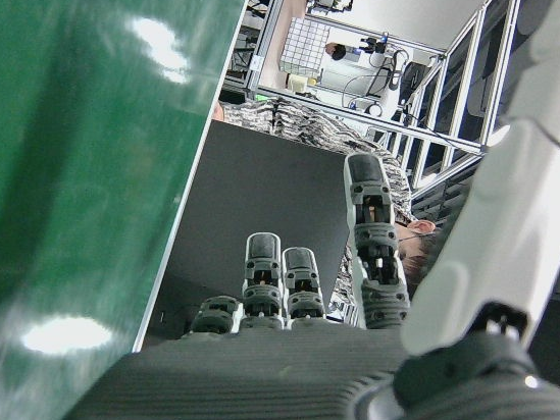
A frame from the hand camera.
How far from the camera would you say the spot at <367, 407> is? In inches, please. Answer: 2.9
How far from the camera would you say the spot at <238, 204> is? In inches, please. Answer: 23.0
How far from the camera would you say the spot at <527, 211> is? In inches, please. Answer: 2.7
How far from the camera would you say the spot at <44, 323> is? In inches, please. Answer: 4.9
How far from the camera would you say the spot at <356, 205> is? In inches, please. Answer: 7.9
